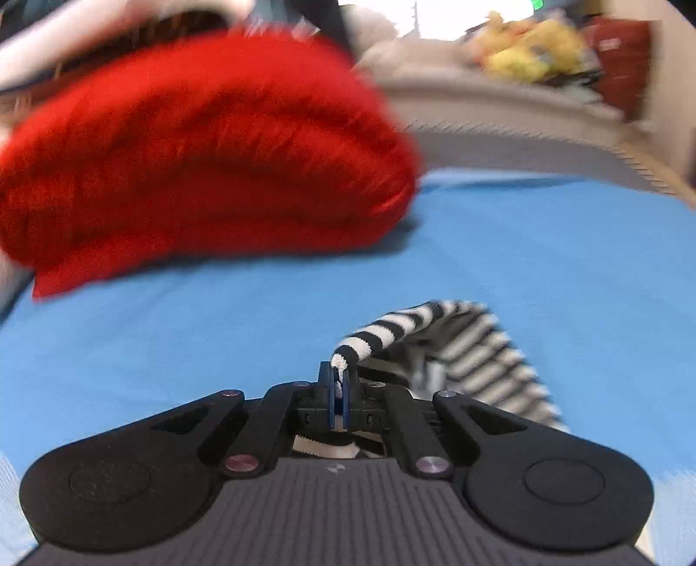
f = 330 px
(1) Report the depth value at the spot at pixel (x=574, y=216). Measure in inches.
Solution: Looks like 14.0 inches.
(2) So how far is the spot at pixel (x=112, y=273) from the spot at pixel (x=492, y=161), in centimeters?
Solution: It comes to 59.2 centimeters.
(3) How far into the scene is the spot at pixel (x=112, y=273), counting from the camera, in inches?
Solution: It's about 12.0 inches away.
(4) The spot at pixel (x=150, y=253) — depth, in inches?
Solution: About 11.5 inches from the camera.
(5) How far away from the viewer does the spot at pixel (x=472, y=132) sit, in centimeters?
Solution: 60.9 centimeters from the camera.
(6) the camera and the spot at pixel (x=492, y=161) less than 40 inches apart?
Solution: yes
